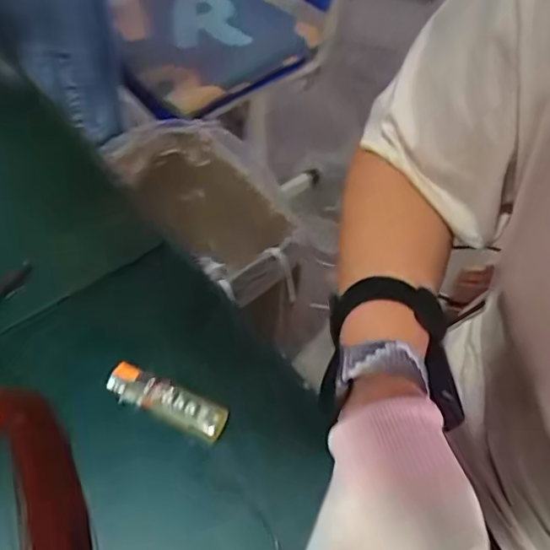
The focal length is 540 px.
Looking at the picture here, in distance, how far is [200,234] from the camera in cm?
112.8

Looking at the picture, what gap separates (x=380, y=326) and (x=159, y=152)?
0.766 m

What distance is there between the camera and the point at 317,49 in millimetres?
1195

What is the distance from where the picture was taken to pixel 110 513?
352mm

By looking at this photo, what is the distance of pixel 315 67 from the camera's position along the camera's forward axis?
1.240m

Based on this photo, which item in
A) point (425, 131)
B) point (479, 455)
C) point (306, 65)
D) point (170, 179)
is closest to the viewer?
point (425, 131)

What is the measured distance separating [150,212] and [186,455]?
2.369 ft

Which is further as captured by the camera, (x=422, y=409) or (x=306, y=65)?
(x=306, y=65)

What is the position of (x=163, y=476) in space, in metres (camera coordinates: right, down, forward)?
(-0.074, 0.134, 0.361)

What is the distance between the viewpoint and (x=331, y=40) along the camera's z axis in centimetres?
121.0

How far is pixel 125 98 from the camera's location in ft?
4.247

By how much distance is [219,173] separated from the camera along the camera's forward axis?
1.072m

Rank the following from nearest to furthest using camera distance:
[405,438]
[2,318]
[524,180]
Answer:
[405,438] < [524,180] < [2,318]

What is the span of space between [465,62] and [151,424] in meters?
0.314

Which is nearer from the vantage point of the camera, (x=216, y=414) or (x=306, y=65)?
(x=216, y=414)

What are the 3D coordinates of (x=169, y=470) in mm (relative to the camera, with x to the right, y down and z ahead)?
(-70, 130, 363)

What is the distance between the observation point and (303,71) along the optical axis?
122.7 cm

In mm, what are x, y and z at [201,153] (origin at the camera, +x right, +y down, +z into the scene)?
(-145, -239, 1068)

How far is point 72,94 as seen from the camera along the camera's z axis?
0.981 metres

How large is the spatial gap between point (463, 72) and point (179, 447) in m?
0.301

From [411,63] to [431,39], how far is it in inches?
0.83

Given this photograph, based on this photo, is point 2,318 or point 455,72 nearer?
point 455,72

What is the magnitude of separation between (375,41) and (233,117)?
1.648 ft
